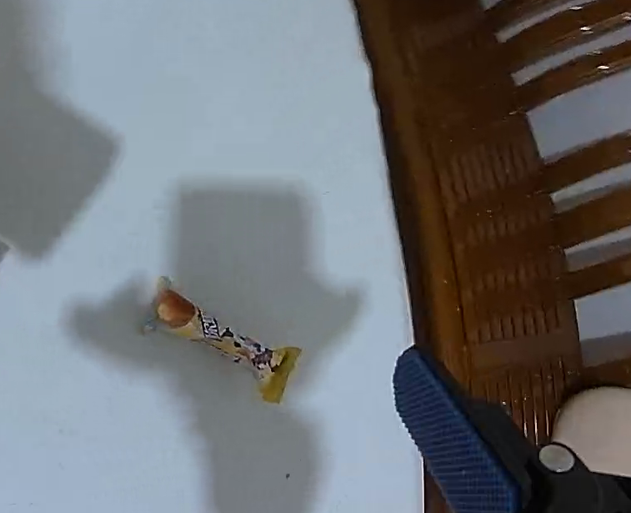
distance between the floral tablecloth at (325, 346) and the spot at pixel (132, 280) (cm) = no floral tablecloth visible
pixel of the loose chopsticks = loose chopsticks not found
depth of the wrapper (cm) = 30.8
